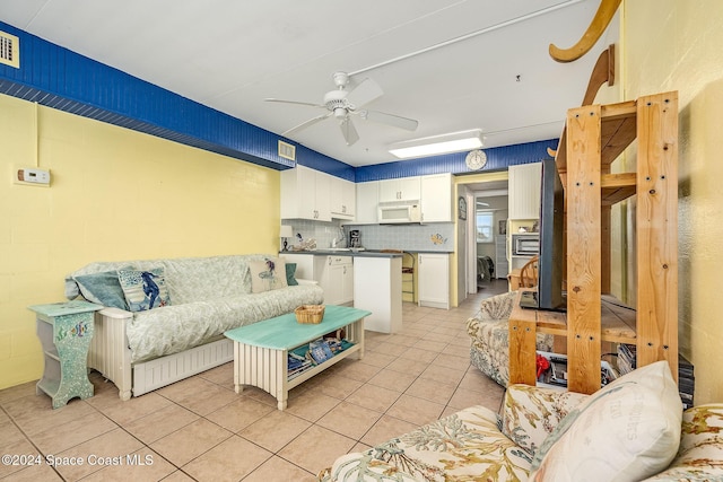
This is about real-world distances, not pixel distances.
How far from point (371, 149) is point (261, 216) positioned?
2082 millimetres

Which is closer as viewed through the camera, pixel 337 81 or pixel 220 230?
pixel 337 81

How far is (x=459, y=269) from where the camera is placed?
5598mm

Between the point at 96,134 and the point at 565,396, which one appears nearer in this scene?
the point at 565,396

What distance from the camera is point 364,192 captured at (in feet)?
20.4

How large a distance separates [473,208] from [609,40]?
16.1ft

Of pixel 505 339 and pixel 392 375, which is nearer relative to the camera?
pixel 505 339

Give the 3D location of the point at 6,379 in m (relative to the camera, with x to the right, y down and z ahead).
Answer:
(-2.79, 1.09, 2.40)

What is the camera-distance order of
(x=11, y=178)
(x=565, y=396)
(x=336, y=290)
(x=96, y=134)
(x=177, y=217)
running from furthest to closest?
(x=336, y=290) → (x=177, y=217) → (x=96, y=134) → (x=11, y=178) → (x=565, y=396)

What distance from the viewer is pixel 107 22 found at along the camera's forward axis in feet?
7.08

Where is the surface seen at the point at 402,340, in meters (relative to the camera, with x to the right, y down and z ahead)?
(0.48, 1.17, 3.60)

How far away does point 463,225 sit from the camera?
6125mm

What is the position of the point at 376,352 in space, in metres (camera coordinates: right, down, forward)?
(0.16, 1.17, 3.19)

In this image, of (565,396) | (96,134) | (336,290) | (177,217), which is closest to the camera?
(565,396)

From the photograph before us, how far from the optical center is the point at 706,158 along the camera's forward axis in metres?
0.95

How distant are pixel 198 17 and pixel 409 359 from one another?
3.28 metres

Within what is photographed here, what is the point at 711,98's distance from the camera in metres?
0.92

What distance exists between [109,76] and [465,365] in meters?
4.12

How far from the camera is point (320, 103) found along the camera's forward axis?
342 cm

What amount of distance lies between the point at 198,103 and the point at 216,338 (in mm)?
2532

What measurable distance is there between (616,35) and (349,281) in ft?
14.0

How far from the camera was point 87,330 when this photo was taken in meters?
2.24

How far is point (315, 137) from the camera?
14.8 ft
